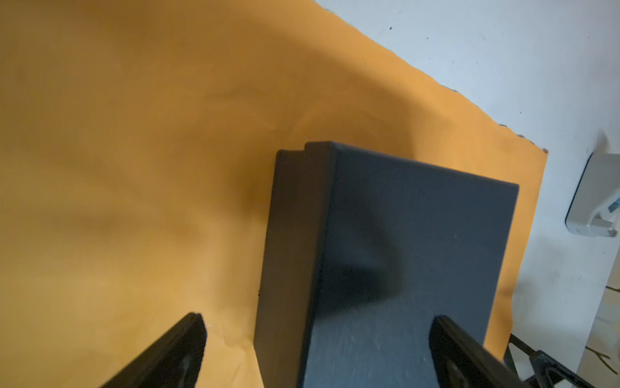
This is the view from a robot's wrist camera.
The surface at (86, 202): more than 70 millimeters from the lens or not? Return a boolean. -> True
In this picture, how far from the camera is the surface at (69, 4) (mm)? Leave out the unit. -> 106
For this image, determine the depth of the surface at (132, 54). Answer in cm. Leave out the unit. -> 12
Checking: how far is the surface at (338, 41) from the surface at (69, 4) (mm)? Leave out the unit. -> 136
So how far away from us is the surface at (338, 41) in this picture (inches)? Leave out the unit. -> 6
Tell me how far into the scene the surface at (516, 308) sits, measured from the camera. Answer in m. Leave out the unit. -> 0.32
